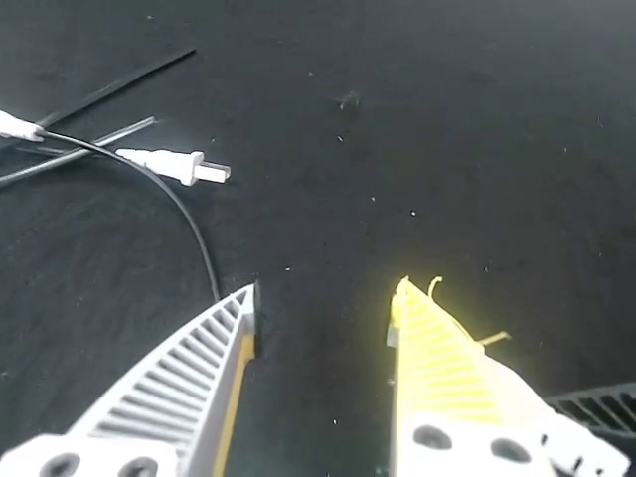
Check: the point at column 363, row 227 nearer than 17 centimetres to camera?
no
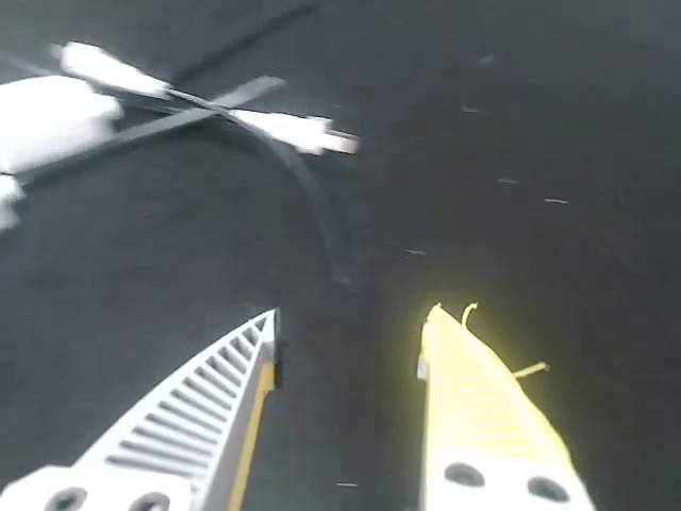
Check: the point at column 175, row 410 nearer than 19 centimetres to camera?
yes
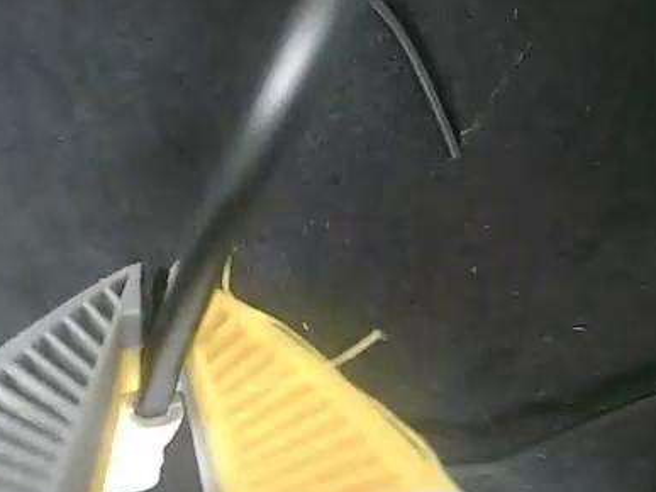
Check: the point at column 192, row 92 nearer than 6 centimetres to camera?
no
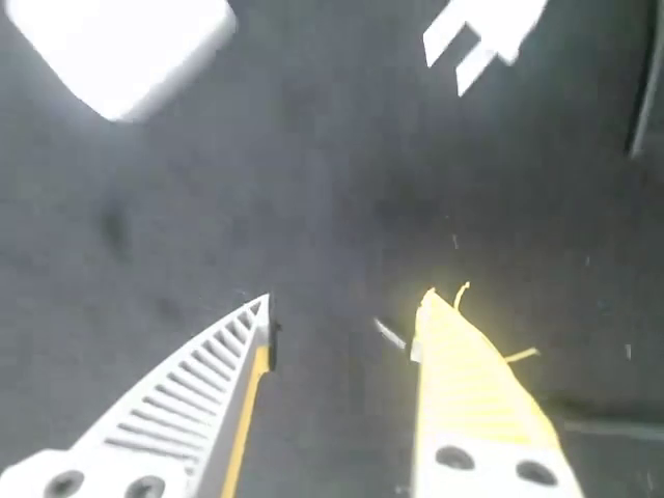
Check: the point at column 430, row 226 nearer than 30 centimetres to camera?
yes
